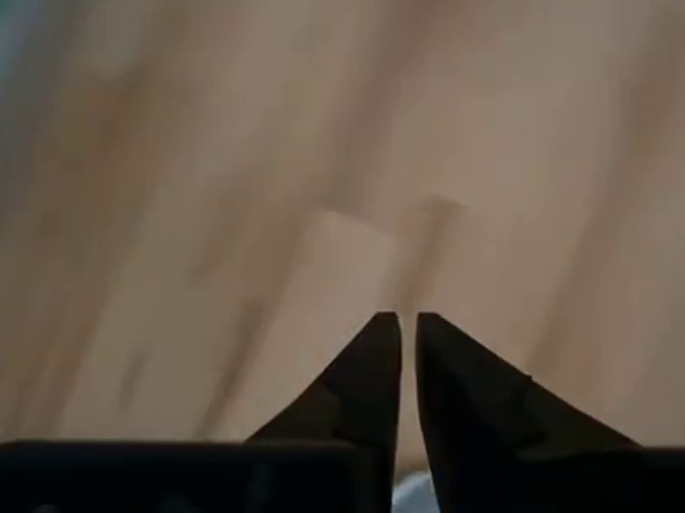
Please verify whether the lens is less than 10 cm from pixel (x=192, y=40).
No

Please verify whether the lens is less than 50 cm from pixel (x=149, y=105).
Yes

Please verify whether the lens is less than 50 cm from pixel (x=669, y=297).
Yes

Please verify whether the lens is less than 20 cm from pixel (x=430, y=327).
Yes

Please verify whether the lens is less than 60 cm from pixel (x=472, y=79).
Yes

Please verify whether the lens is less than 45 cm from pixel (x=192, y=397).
Yes

